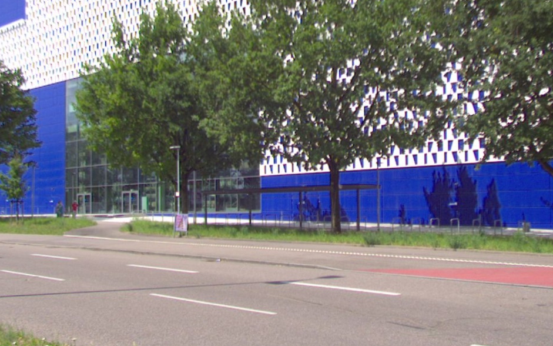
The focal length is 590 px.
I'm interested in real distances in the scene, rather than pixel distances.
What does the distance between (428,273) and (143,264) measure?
8603mm

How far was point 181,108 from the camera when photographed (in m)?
32.4

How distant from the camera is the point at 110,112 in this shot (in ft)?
106

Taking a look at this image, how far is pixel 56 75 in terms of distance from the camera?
68.9 m

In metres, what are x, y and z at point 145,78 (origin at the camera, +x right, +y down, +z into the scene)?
(-8.27, -5.76, 37.28)

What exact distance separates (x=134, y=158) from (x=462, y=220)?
858 inches

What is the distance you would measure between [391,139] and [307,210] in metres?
20.2

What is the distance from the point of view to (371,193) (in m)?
43.3

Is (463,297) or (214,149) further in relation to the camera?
(214,149)

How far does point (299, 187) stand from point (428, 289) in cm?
3500

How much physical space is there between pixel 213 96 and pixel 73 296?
2473 cm

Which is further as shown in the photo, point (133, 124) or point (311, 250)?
point (133, 124)

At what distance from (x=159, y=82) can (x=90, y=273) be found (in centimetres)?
2139

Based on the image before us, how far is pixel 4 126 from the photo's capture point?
51.8m

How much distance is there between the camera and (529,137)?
2076 centimetres

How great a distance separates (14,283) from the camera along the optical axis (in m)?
12.2

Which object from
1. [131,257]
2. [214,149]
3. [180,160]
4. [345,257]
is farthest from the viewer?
[180,160]

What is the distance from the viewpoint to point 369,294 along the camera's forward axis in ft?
36.7

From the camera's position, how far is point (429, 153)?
4056 cm

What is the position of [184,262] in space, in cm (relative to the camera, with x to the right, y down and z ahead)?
(-303, 287, 1924)

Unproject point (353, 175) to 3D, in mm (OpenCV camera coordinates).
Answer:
(5820, 219, 44180)

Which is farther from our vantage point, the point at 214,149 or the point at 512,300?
the point at 214,149

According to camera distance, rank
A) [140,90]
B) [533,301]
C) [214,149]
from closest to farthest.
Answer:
[533,301], [140,90], [214,149]
